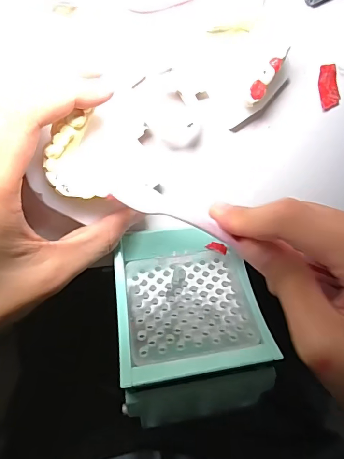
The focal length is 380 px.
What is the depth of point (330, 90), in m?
0.25
